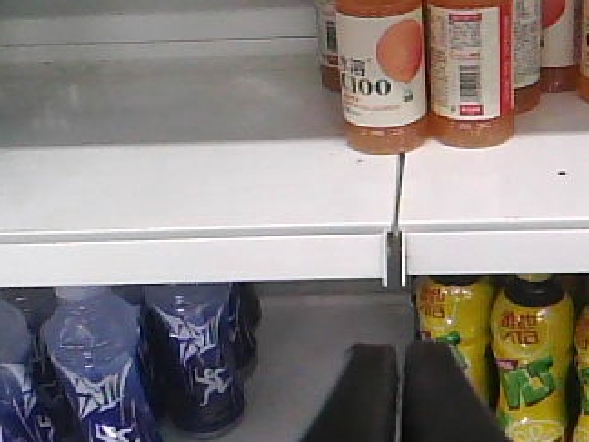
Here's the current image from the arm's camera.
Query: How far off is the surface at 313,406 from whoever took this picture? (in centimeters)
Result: Around 88 cm.
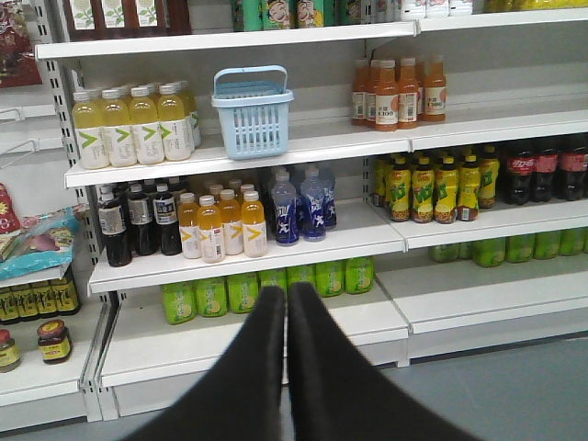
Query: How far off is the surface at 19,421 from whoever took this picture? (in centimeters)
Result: Around 126 cm.
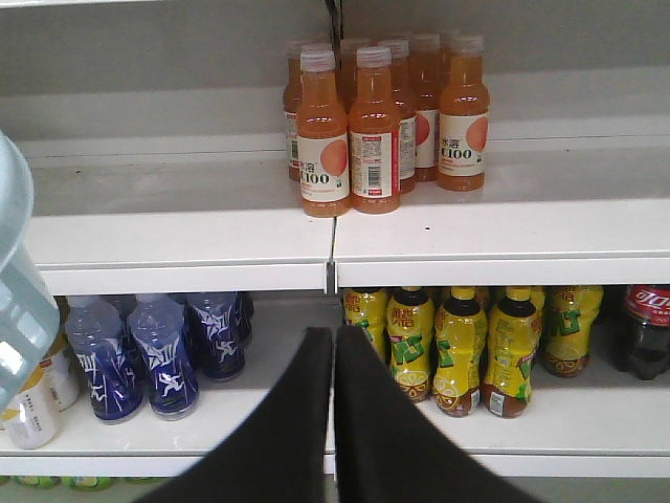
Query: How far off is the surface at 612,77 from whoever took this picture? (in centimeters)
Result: Around 80 cm.
